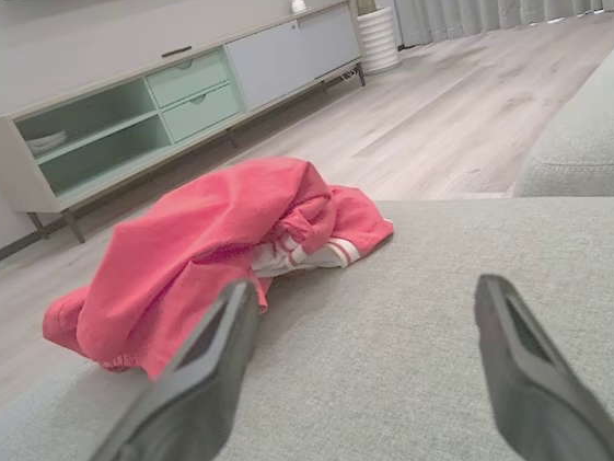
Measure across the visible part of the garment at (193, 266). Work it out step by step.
Real size ≈ 22.5 cm
Edge pixels: (62, 344), (330, 187)
Size in pixels = √((330 - 62)² + (344 - 187)²) = 311 px
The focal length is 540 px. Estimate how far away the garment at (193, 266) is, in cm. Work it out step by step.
Distance from the camera = focal length × real size / size in pixels = 540 × 22.5 / 311 = 39.1 cm
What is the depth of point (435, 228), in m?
0.444
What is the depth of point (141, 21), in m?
2.499
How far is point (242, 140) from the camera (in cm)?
282.9
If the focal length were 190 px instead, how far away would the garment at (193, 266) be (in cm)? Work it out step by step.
Distance from the camera = focal length × real size / size in pixels = 190 × 22.5 / 311 = 13.7 cm
